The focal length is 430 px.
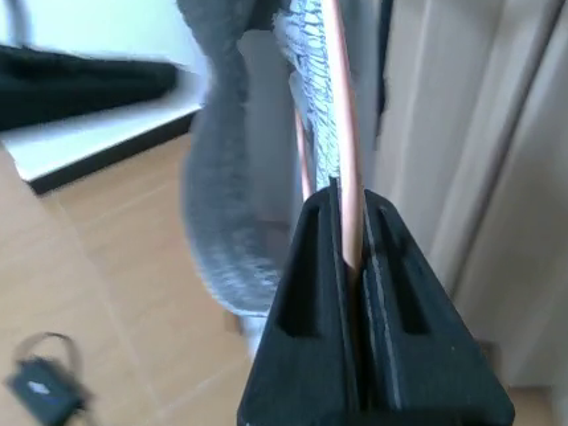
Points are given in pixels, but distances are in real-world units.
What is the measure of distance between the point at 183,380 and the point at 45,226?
864mm

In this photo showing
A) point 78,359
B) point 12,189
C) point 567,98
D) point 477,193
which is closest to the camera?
point 567,98

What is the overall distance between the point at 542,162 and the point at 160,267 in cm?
116.3

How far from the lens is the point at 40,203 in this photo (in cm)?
173.4

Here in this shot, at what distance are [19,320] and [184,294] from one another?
0.54 metres

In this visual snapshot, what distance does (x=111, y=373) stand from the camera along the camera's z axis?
1240 mm

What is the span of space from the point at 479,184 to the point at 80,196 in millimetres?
1486

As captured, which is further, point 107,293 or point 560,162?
point 107,293

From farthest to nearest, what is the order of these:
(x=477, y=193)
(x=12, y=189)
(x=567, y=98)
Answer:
(x=12, y=189)
(x=477, y=193)
(x=567, y=98)

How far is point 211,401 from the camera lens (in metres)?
1.15

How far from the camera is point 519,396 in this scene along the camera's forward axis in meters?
1.03

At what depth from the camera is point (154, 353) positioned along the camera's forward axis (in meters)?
1.26

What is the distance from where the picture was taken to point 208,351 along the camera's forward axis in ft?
4.06

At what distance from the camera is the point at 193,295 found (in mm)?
1362

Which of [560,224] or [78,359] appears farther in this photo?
[78,359]

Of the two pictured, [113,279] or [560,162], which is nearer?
[560,162]

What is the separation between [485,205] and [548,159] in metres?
0.17

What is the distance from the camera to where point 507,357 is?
42.44 inches

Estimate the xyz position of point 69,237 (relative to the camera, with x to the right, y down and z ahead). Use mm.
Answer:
(-770, 89, 1598)

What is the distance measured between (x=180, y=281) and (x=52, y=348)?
16.46 inches

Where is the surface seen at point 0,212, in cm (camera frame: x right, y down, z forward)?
(-109.8, -0.2, 173.5)

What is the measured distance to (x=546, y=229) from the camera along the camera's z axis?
2.528 feet

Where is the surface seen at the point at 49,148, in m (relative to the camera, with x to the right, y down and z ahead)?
(-0.921, -0.253, 1.755)
